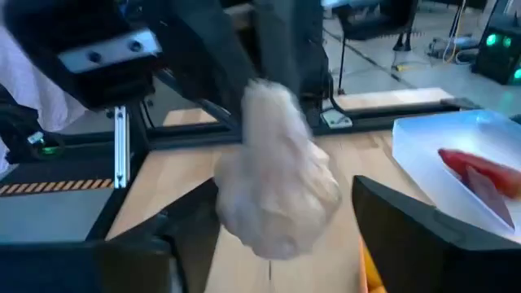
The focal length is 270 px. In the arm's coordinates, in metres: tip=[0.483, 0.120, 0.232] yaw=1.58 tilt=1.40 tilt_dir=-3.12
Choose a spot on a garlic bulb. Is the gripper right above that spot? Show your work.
Garlic bulb: at (277, 183)
Going straight down, the gripper lands at: (286, 191)
Gap right in the image ≈ -0.003 m
Gap up in the image ≈ -0.015 m, ignoring height (the point only appears above the landing spot because of the viewpoint)
Image right, in the arm's axes = (cos(yaw), sin(yaw)) = (cos(1.58), sin(1.58)) = (-0.009, 1.000)
Image up, in the arm's axes = (-sin(yaw), cos(yaw)) = (-1.000, -0.009)
Move = gap right × image right + gap up × image up = -0.003 × (-0.009, 1.000) + (-0.015) × (-1.000, -0.009) = (0.015, -0.003) m
New position = tip + move = (0.483, 0.120) + (0.015, -0.003) = (0.498, 0.117) m
Distance to move = √(0.015² + (-0.003)²) = 0.015 m
Lined up (within 0.02 m)? 0.015 < 0.02, so yes
